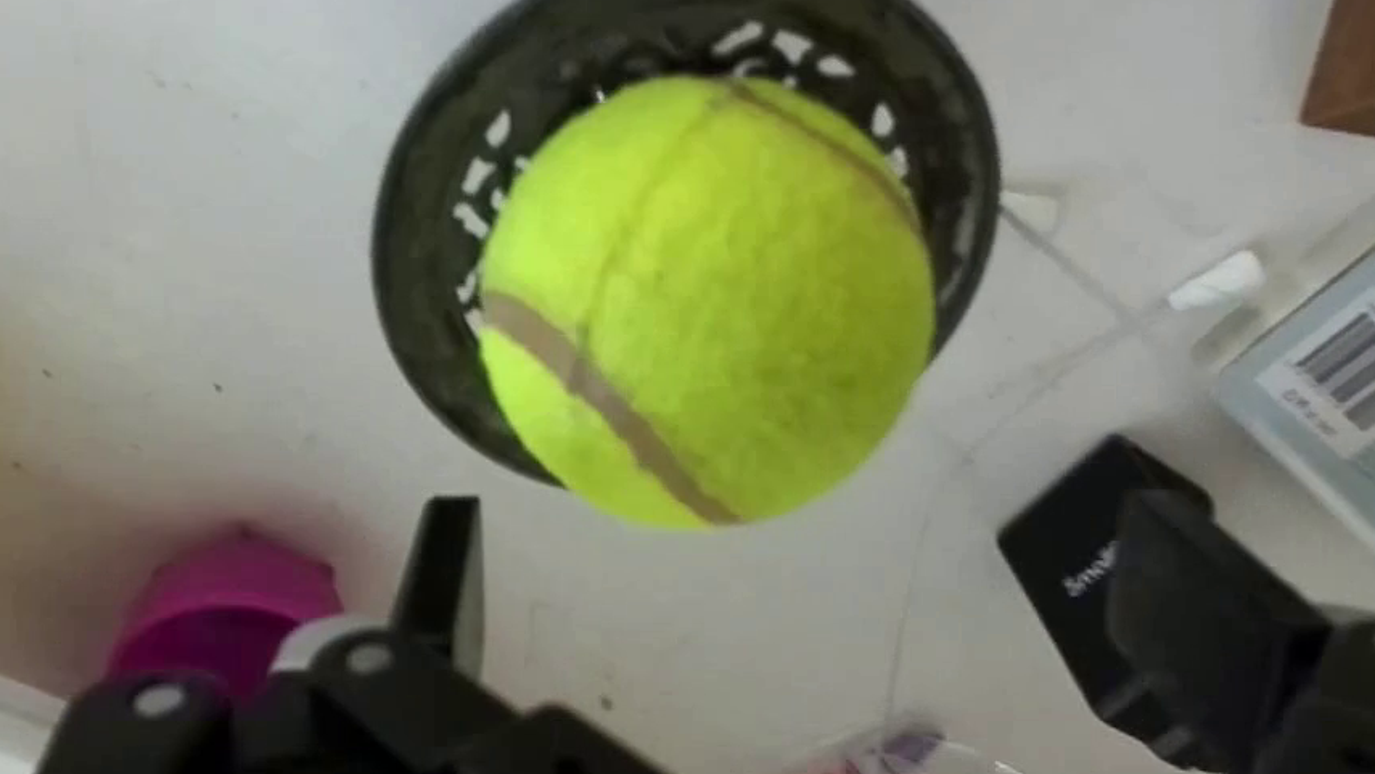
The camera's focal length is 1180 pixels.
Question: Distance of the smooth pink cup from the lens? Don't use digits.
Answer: twenty-eight centimetres

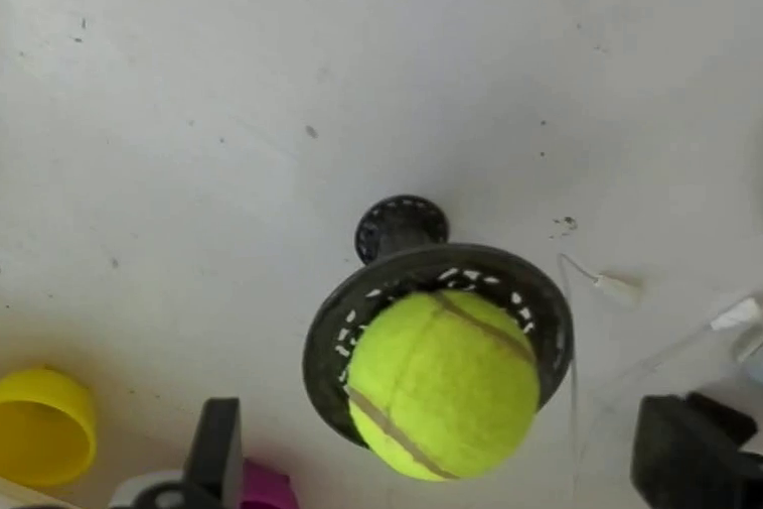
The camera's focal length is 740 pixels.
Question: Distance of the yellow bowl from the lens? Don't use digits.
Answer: thirty-seven centimetres

